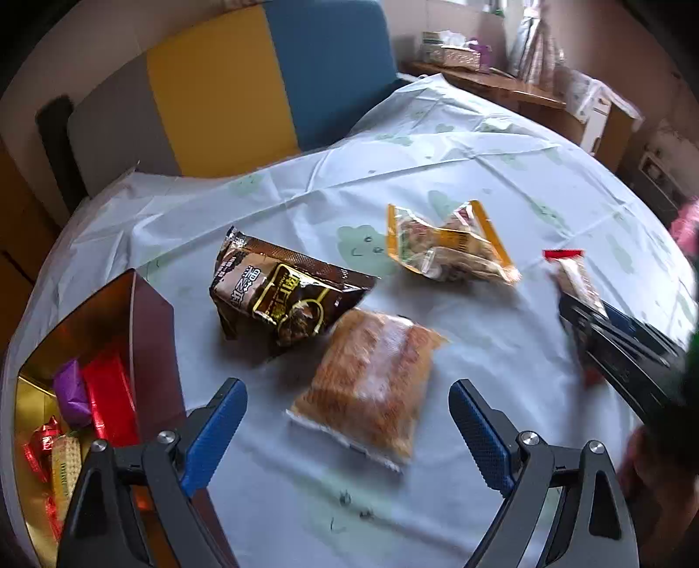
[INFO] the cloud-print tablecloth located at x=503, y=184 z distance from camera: 0.260 metres
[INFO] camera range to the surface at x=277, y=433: 0.144 metres
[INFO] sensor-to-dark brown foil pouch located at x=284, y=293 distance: 0.155 metres
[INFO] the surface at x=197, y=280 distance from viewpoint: 0.213 metres
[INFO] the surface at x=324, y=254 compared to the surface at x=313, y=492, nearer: the surface at x=313, y=492
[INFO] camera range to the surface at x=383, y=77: 0.622 metres
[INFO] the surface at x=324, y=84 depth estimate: 0.602 metres
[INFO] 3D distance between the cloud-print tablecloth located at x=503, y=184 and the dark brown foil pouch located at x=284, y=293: 0.285 metres
